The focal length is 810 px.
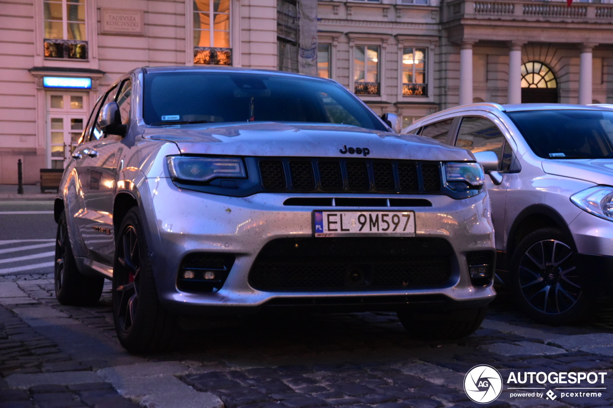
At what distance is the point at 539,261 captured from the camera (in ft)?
18.1

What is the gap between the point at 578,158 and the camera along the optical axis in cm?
583

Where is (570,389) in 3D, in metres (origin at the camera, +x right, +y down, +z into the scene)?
(1.18, 0.83, 3.62)

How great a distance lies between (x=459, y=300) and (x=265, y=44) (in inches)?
1023

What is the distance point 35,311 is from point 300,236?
9.68ft

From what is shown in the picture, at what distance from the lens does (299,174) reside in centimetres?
388

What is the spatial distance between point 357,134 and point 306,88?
4.42 ft

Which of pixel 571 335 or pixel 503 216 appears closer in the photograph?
pixel 571 335

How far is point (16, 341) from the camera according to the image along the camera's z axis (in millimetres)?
4723

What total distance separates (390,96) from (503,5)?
6687 mm

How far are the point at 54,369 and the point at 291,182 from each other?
148 cm

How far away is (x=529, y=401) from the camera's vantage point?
3436 millimetres

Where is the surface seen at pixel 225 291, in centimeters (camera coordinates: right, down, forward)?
(-38, 41, 379)

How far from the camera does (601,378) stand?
380 centimetres

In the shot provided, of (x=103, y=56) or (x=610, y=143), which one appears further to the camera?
(x=103, y=56)

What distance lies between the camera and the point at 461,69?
1497 inches

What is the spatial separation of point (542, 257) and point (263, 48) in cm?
2468

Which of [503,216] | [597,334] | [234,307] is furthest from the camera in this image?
[503,216]

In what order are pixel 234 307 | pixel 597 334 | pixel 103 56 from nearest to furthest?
pixel 234 307 < pixel 597 334 < pixel 103 56

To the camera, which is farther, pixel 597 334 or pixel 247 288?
pixel 597 334

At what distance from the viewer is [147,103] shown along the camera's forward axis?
497cm

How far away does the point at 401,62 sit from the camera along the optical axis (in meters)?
38.5

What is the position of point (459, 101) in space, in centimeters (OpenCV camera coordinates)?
(725, -486, 3850)
